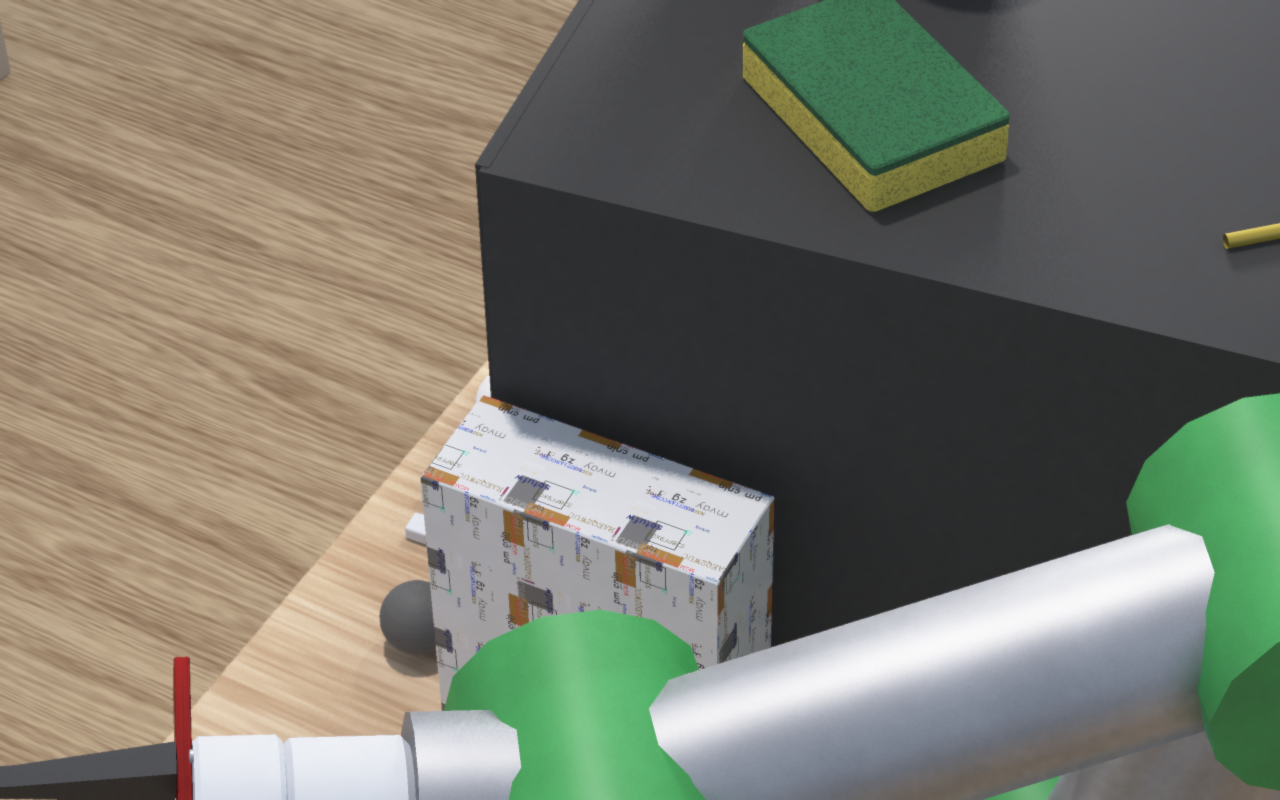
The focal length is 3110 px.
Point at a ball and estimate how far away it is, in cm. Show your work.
Location: (409, 618)
Edges: (403, 583), (409, 653)
Size in the image = √((409 − 403)² + (653 − 583)²) = 70 px
Real size ≈ 3.7 cm
Distance = focal length × real size ÷ size in the image = 3110 × 3.7 ÷ 70 = 164.4 cm
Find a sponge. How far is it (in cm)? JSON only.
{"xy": [875, 98], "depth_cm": 140.9}
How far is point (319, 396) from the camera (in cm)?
299.0
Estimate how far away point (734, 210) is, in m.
1.398
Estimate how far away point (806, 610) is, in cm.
154.6
